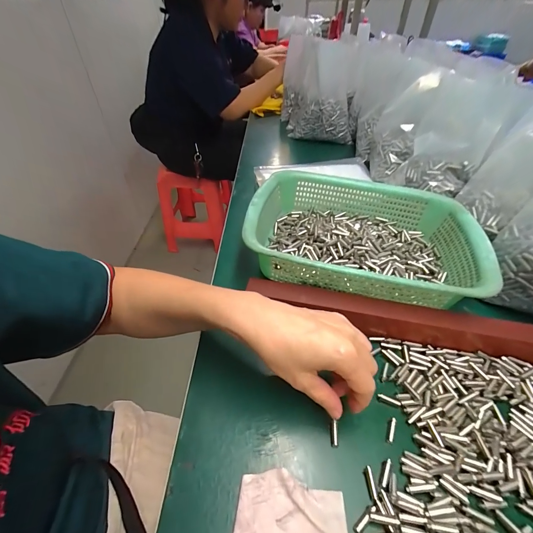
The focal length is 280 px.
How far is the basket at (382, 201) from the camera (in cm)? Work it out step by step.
Edges: (243, 221), (500, 267)
Real span ≈ 37.1 cm
Apparent span = sqrt((500 - 243)^2 + (267 - 221)^2) = 261 px
Distance from the camera = focal length * real span / apparent span = 280 * 37.1 / 261 = 39.8 cm
